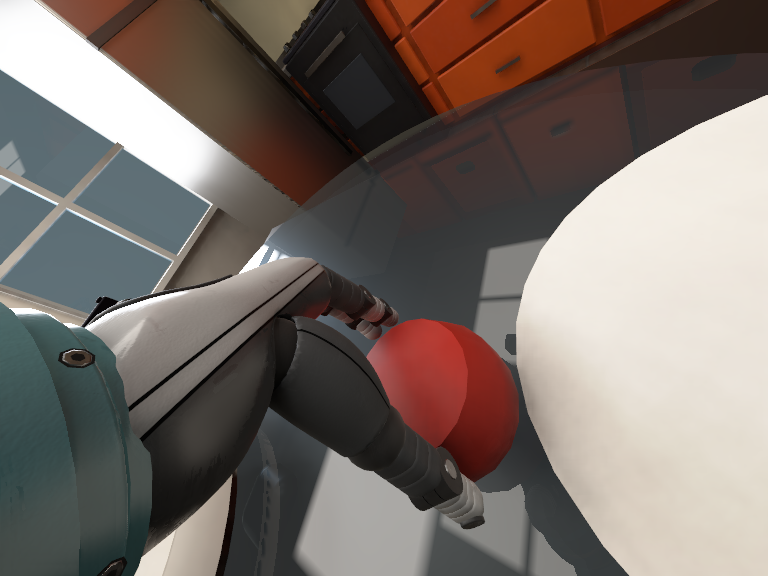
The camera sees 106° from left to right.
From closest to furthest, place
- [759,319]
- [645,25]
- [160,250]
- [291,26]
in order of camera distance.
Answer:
[759,319] < [645,25] < [291,26] < [160,250]

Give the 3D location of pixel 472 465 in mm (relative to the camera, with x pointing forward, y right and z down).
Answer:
(137, 42, 84)

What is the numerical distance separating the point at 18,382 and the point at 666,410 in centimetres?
18.3

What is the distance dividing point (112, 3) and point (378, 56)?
1.154 meters

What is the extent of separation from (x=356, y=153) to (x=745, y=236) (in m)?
2.263

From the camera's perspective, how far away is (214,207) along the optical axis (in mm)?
2769

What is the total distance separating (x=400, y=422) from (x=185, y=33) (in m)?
2.064

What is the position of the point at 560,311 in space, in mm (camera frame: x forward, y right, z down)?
(164, 100, 13)

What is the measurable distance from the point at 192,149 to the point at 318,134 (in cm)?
74.1

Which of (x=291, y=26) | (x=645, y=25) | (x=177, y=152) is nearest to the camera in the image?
(x=645, y=25)

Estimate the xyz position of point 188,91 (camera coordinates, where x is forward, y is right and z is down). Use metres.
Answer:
(1.393, -0.938, -0.943)

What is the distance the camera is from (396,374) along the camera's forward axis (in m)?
0.153

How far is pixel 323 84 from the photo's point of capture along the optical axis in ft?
5.758

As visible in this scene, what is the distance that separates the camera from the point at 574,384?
0.143m

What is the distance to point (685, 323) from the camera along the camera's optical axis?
12.7cm

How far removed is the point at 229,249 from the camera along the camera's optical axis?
291.8 centimetres

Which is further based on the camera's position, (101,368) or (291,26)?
(291,26)

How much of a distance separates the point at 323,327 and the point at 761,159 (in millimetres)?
216

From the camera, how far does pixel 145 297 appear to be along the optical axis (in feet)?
0.223

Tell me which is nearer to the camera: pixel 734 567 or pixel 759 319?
pixel 734 567

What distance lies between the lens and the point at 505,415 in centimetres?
14.3

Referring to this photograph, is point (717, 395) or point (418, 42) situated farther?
point (418, 42)

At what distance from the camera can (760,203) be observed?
0.426ft
